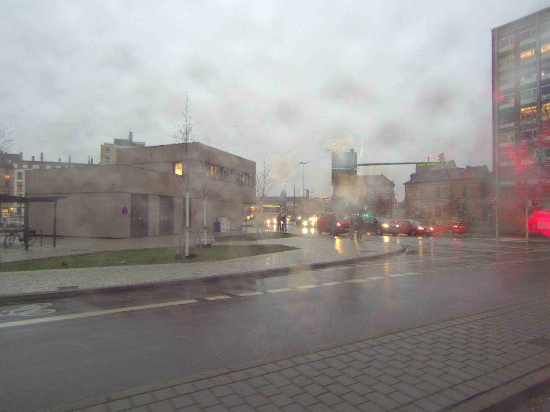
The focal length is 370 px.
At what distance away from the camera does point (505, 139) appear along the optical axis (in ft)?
249

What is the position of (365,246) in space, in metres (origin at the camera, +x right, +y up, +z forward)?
(3.92, -1.72, 16.62)

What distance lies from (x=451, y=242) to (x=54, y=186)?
55518mm

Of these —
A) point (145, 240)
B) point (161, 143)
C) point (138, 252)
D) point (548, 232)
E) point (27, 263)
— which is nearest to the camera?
point (27, 263)

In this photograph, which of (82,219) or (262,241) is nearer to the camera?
(262,241)

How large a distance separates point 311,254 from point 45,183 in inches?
827

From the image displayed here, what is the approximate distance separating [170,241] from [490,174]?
74.7 m

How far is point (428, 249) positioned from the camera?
60.8 meters

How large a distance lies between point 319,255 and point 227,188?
24957 millimetres

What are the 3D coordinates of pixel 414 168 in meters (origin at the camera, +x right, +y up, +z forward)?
(22.26, 5.75, 61.72)

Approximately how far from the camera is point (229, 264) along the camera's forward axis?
10.3 m

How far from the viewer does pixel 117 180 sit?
22.6 meters

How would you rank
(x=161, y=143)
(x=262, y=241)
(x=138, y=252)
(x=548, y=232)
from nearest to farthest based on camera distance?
(x=138, y=252) → (x=262, y=241) → (x=548, y=232) → (x=161, y=143)

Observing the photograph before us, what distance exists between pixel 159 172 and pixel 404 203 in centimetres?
5072

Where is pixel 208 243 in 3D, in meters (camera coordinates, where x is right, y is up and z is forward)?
(-3.54, -1.89, 19.37)

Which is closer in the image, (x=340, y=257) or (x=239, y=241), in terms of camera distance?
(x=340, y=257)

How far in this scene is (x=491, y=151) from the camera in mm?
77232

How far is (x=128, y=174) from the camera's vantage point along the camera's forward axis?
2339 centimetres

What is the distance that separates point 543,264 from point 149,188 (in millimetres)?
27421

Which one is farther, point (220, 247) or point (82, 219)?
point (82, 219)

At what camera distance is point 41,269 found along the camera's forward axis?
928cm

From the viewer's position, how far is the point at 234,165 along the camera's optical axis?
38.2 meters

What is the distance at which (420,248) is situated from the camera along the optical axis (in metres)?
61.4
